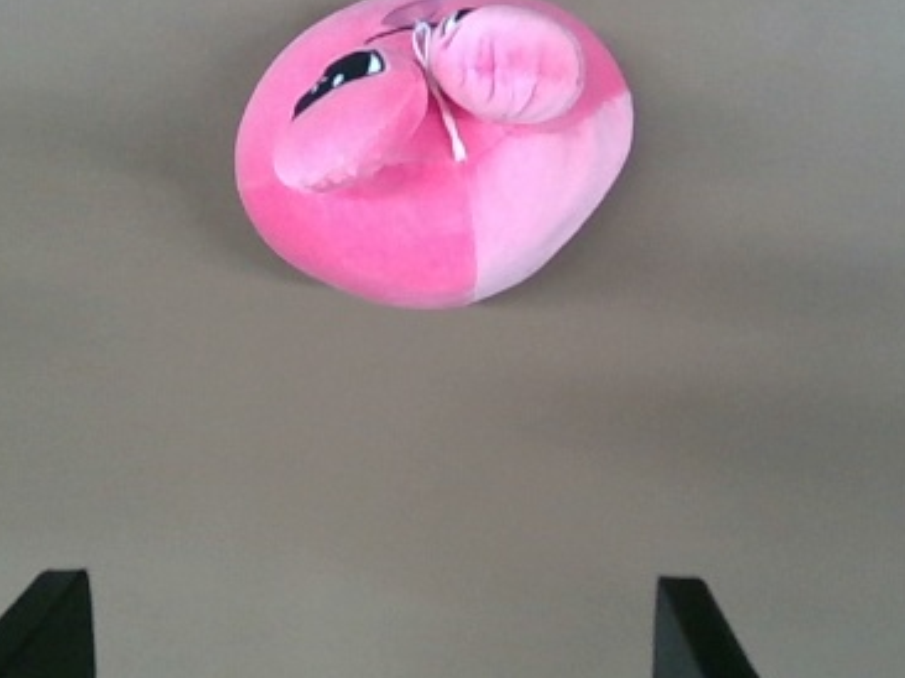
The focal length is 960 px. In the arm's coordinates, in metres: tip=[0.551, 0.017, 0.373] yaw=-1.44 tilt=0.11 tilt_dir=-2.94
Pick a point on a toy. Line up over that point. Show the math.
Toy: at (429, 142)
Going straight down, the gripper lands at: (411, 269)
Offset right in the image ≈ 0.008 m
Offset up in the image ≈ 0.053 m
Image right, in the arm's axes = (cos(yaw), sin(yaw)) = (cos(-1.44), sin(-1.44)) = (0.130, -0.991)
Image up, in the arm's axes = (-sin(yaw), cos(yaw)) = (0.991, 0.130)
Move = offset right × image right + offset up × image up = 0.008 × (0.130, -0.991) + 0.053 × (0.991, 0.130) = (0.054, -0.001) m
Goal = tip + move = (0.551, 0.017) + (0.054, -0.001) = (0.605, 0.016) m
Distance to move = √(0.054² + (-0.001)²) = 0.054 m
Lined up before moving (within 0.02 m)? 0.054 ≥ 0.02, so no
